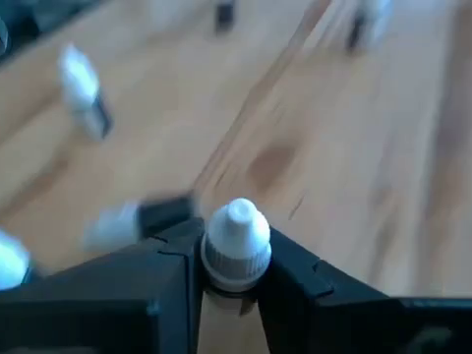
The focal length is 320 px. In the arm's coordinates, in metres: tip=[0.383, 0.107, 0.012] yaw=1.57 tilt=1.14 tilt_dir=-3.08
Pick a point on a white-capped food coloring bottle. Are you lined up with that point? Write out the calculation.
White-capped food coloring bottle: pixel (238, 241)
Spot straight below the gripper: (234, 270)
Error right in the image ≈ 0.002 m
Error up in the image ≈ -0.020 m (measured in the arm's xy plane; from this camera angle, the point appears above the landing spot)
Image right, in the arm's axes = (cos(yaw), sin(yaw)) = (cos(1.57), sin(1.57)) = (0.001, 1.000)
Image up, in the arm's axes = (-sin(yaw), cos(yaw)) = (-1.000, 0.001)
Move = error right × image right + error up × image up = 0.002 × (0.001, 1.000) + (-0.020) × (-1.000, 0.001) = (0.020, 0.002) m
Target = tip + move = (0.383, 0.107) + (0.020, 0.002) = (0.403, 0.109) m
Distance to move = √(0.020² + 0.002²) = 0.02010 m
Lined up (within 0.02 m)? 0.02010 ≥ 0.02, so no
